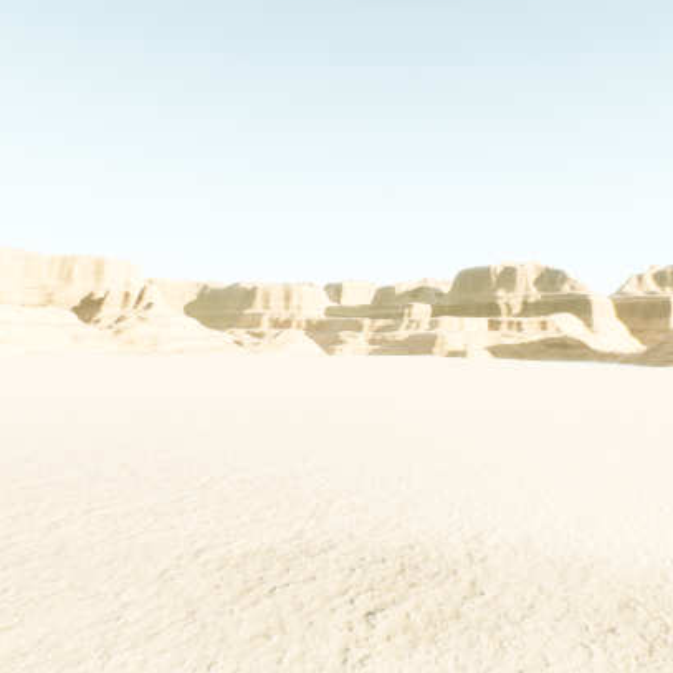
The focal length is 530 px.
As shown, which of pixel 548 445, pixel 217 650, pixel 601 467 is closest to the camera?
pixel 217 650

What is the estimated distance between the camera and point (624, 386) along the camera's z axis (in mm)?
46601

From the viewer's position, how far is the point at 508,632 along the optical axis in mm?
7272

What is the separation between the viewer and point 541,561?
9.50m

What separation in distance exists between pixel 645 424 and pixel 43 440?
2578 centimetres

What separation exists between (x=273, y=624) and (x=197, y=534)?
3.75 meters

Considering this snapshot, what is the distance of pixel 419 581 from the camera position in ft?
28.8

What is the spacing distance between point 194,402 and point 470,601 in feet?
83.1

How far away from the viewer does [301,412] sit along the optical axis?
27772mm

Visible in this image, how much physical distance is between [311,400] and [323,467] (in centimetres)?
1652

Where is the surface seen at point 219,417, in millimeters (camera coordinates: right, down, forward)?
(-5458, 3781, 25836)

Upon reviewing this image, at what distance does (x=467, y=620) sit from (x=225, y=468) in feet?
32.2

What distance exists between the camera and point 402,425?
23912 millimetres

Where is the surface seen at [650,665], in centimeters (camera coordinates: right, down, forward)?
(381, 396, 651)

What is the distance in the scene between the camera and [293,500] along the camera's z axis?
42.8 feet

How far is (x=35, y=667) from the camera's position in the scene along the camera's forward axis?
671 cm

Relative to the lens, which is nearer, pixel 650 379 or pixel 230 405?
pixel 230 405

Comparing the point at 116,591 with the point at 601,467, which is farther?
the point at 601,467

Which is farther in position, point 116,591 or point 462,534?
point 462,534

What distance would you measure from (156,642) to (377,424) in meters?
17.6

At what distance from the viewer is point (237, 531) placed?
433 inches

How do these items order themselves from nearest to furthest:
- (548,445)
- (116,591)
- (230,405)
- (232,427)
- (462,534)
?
(116,591) < (462,534) < (548,445) < (232,427) < (230,405)

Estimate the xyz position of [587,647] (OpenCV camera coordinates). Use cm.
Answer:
(322, 394, 691)
